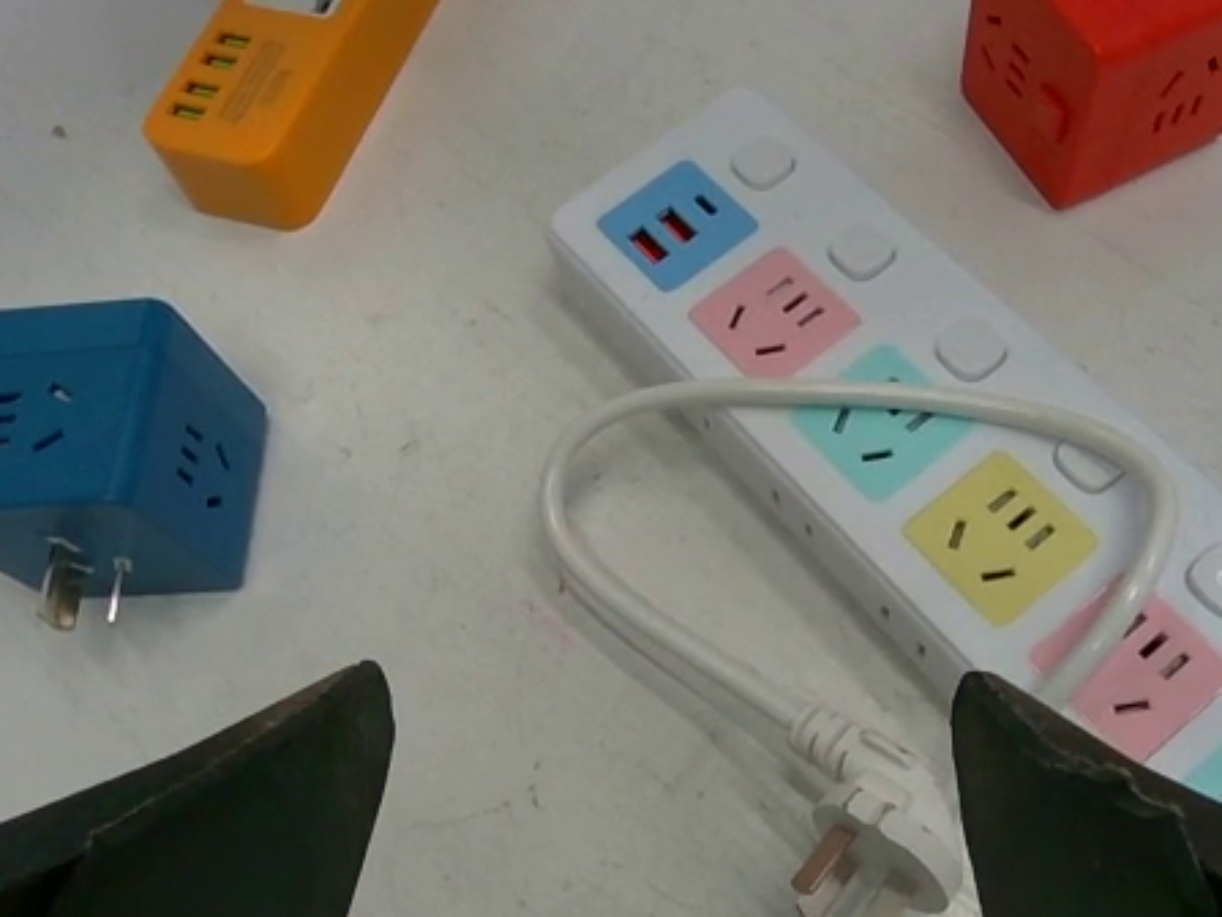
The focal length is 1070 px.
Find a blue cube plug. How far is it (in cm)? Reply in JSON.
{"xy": [91, 454], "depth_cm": 25.4}
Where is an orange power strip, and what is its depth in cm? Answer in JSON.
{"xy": [265, 110], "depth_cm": 33.0}
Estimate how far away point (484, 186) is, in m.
0.350
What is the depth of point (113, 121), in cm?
38.0
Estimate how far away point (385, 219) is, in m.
0.349
